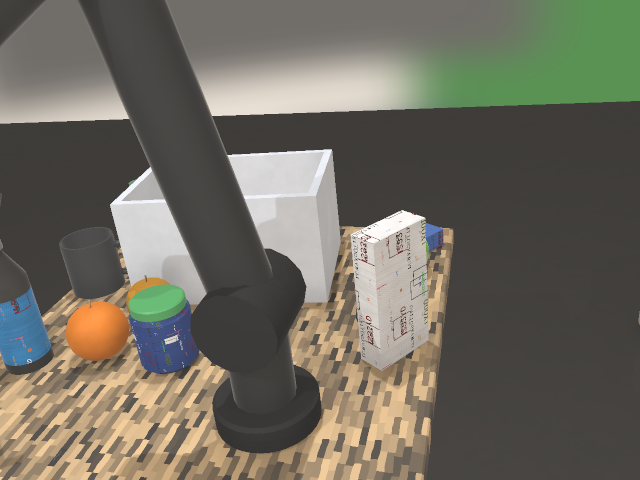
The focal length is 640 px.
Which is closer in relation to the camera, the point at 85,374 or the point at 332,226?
the point at 85,374

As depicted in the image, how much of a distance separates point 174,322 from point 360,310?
231 mm

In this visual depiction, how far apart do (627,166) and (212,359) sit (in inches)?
146.58

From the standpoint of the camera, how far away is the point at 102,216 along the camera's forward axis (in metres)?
3.882

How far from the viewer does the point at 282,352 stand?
664 millimetres

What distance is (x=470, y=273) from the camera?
282.7 centimetres

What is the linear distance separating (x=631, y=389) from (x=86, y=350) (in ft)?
6.013

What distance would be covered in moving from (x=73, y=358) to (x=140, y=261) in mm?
167

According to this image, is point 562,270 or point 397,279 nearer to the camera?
point 397,279

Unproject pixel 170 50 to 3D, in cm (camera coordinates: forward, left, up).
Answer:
(54.5, 12.8, 16.2)

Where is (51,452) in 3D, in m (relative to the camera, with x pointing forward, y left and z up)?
(0.710, 0.300, -0.237)

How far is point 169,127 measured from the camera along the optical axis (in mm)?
556

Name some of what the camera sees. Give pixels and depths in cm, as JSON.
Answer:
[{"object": "mug", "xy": [93, 262], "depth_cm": 99.5}]

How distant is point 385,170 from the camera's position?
4.120 metres

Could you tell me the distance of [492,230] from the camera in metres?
3.189

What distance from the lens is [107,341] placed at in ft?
2.717

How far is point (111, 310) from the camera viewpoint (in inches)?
33.28

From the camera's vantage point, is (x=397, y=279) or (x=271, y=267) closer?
(x=271, y=267)
